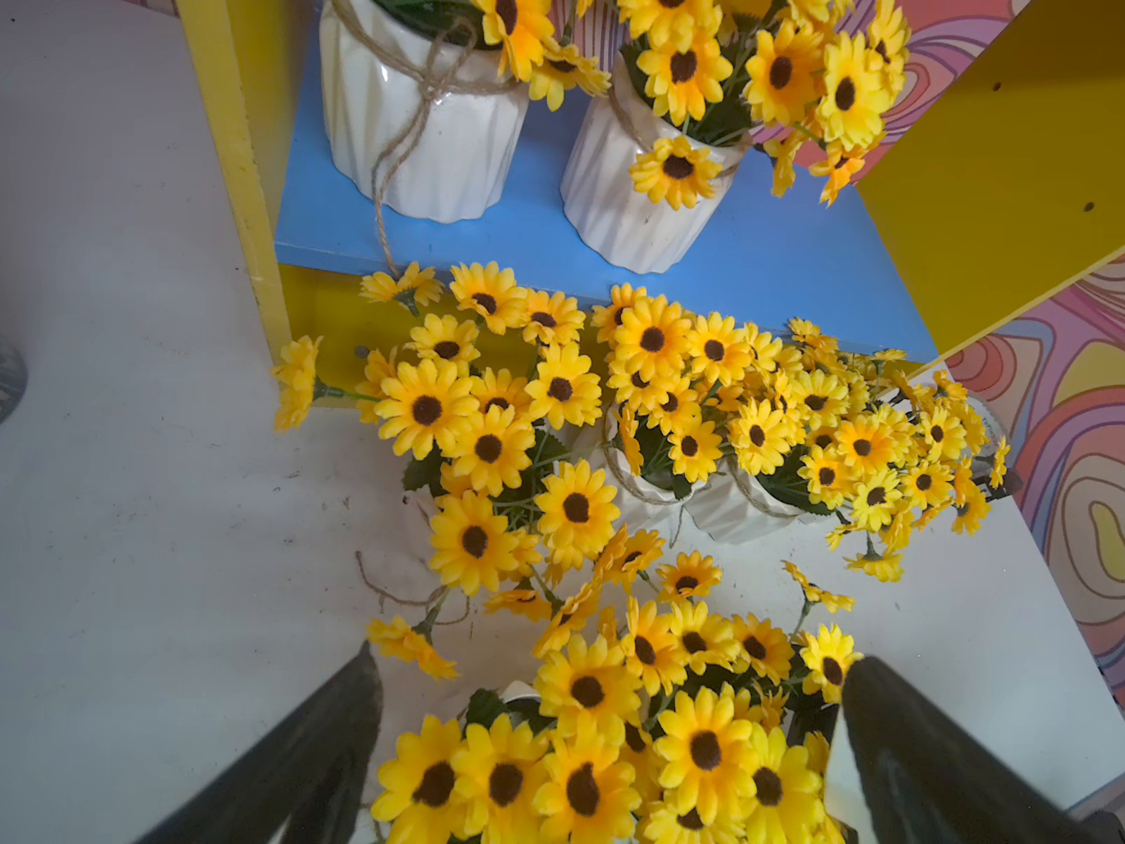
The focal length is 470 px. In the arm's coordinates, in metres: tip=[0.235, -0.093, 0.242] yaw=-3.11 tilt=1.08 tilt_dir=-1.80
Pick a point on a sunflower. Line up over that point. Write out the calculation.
Sunflower: pixel (707, 754)
Spot straight below the gripper: (437, 709)
Gap right in the picture: about 0.079 m
Gap up in the picture: about -0.016 m
Picture right, in the arm's axes = (cos(yaw), sin(yaw)) = (cos(-3.11), sin(-3.11)) = (-1.000, -0.032)
Picture up, in the arm's axes = (-sin(yaw), cos(yaw)) = (0.032, -1.000)
Move = gap right * picture right + gap up * picture up = 0.079 * (-1.000, -0.032) + (-0.016) * (0.032, -1.000) = (-0.080, 0.013) m
Goal = tip + move = (0.235, -0.093) + (-0.080, 0.013) = (0.155, -0.080) m
Distance to move = sqrt((-0.080)^2 + 0.013^2) = 0.081 m
Lined up before the move (within 0.02 m)? 0.081 >= 0.02, so no
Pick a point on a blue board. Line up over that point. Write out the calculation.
Blue board: pixel (782, 259)
Spot straight below the gripper: (437, 709)
Gap right in the picture: about 0.189 m
Gap up in the picture: about 0.285 m
Picture right, in the arm's axes = (cos(yaw), sin(yaw)) = (cos(-3.11), sin(-3.11)) = (-1.000, -0.032)
Picture up, in the arm's axes = (-sin(yaw), cos(yaw)) = (0.032, -1.000)
Move = gap right * picture right + gap up * picture up = 0.189 * (-1.000, -0.032) + 0.285 * (0.032, -1.000) = (-0.180, -0.291) m
Goal = tip + move = (0.235, -0.093) + (-0.180, -0.291) = (0.055, -0.384) m
Distance to move = sqrt((-0.180)^2 + (-0.291)^2) = 0.342 m
Lined up before the move (within 0.02 m)? 0.342 >= 0.02, so no
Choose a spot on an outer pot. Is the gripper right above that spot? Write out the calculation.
Outer pot: pixel (445, 186)
Spot straight below the gripper: (437, 709)
Gap right in the picture: about -0.057 m
Gap up in the picture: about 0.199 m
Picture right, in the arm's axes = (cos(yaw), sin(yaw)) = (cos(-3.11), sin(-3.11)) = (-1.000, -0.032)
Picture up, in the arm's axes = (-sin(yaw), cos(yaw)) = (0.032, -1.000)
Move = gap right * picture right + gap up * picture up = -0.057 * (-1.000, -0.032) + 0.199 * (0.032, -1.000) = (0.063, -0.197) m
Goal = tip + move = (0.235, -0.093) + (0.063, -0.197) = (0.298, -0.290) m
Distance to move = sqrt(0.063^2 + (-0.197)^2) = 0.207 m
Lined up (within 0.02 m)? 0.207 >= 0.02, so no
